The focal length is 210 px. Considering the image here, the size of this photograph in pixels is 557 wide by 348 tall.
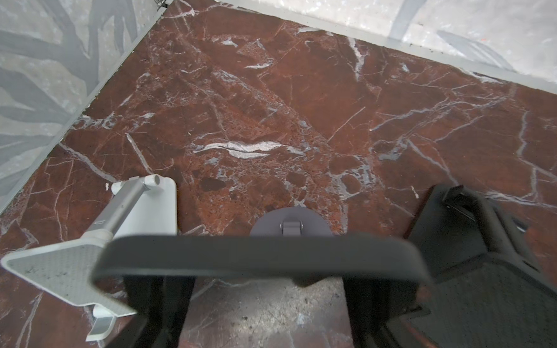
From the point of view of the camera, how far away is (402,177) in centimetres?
21.8

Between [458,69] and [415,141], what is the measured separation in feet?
0.348

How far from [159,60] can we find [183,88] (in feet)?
0.205

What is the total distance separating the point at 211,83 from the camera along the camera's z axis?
267mm

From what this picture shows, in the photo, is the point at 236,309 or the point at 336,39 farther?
the point at 336,39

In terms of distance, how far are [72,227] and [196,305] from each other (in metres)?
0.239

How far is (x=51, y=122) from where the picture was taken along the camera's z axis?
0.302 metres

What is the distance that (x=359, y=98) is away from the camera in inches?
9.78

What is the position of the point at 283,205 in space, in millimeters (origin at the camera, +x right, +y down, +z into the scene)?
(5, 29, 216)

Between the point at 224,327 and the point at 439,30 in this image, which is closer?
the point at 224,327

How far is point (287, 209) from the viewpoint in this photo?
213 millimetres

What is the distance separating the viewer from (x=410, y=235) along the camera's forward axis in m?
0.195

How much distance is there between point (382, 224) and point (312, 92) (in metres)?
0.154

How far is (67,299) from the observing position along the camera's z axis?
15.3 cm

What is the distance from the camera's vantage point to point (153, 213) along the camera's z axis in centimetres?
20.8

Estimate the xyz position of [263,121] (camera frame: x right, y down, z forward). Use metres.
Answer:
(-0.017, -0.057, 0.246)

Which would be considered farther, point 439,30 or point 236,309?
point 439,30
